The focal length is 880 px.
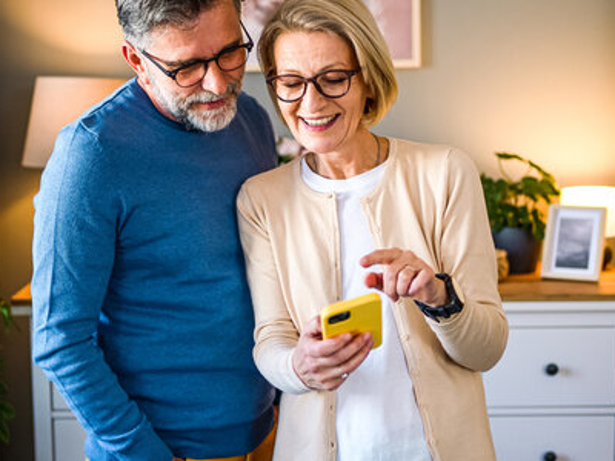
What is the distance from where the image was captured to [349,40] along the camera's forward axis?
4.25 ft

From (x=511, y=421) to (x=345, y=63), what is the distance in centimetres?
163

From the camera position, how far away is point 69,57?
2962mm

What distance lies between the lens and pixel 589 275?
2673mm

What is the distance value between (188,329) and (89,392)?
0.18 m

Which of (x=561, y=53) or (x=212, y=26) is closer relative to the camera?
(x=212, y=26)

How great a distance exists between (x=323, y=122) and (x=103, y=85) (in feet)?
4.99

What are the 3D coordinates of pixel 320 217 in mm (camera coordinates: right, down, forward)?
(20, -20, 1372)

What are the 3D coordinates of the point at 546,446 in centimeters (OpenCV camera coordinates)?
(71, 64, 261)

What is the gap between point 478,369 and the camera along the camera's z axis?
135cm

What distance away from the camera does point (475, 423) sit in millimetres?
1351

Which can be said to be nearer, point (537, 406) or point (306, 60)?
point (306, 60)

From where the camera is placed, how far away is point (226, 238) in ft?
4.68

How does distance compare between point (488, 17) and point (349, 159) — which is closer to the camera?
point (349, 159)

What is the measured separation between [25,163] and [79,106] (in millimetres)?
245

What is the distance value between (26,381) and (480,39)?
1987 mm

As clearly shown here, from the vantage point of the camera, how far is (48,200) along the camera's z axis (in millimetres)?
1300

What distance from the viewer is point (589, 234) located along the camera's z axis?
2.71 m

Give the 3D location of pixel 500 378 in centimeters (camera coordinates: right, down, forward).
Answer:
(57, 44, 258)

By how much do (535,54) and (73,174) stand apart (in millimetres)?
2098

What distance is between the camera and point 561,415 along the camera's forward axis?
260cm
